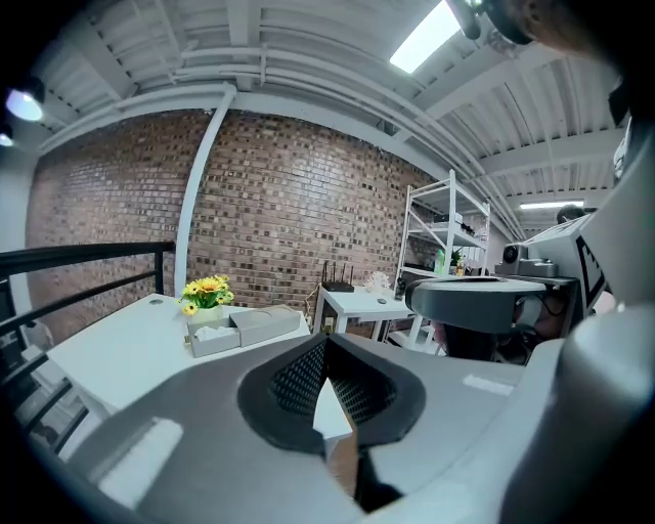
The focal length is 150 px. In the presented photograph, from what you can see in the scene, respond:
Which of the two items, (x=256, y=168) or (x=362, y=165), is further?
(x=362, y=165)

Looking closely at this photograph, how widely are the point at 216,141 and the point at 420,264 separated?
2.660 metres

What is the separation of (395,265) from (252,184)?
171.5 centimetres

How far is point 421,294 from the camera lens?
9.8 centimetres

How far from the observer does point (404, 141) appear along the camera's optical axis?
1.633m

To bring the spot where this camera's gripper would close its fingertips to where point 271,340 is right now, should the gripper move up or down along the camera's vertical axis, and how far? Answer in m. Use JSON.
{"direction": "down", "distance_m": 0.217}

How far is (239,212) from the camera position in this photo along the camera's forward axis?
1186mm

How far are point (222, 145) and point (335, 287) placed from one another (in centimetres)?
164.2

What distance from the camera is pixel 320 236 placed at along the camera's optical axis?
1426 millimetres

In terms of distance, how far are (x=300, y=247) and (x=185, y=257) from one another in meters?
0.968

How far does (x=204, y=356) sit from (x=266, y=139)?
1659mm

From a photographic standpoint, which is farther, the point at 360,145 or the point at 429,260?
the point at 429,260

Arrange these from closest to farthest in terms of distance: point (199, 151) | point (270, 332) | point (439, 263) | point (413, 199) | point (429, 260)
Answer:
point (270, 332) < point (199, 151) < point (439, 263) < point (413, 199) < point (429, 260)

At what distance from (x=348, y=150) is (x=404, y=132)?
0.802 m

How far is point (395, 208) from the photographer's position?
65.62 inches

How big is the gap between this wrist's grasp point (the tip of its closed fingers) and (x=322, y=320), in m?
1.488

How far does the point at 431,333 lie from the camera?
3.851 ft

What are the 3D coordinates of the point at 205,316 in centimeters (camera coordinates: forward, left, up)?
(43.0, 41.9, -19.2)

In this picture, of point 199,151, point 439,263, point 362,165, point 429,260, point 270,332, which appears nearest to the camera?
point 270,332

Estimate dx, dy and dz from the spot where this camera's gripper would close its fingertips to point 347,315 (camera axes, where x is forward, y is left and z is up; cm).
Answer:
(81.5, -11.4, -29.0)

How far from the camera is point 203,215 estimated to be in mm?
1086

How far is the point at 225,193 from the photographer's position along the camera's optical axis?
1.129m

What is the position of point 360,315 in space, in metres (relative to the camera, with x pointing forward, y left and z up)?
(0.942, -0.210, -0.352)

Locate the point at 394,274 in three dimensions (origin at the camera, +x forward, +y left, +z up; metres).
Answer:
(1.743, -0.790, -0.168)

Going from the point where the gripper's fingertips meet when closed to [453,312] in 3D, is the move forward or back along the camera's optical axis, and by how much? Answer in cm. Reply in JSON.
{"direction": "back", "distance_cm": 3.0}

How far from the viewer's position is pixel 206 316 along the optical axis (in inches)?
16.97

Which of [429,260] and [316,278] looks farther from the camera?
[429,260]
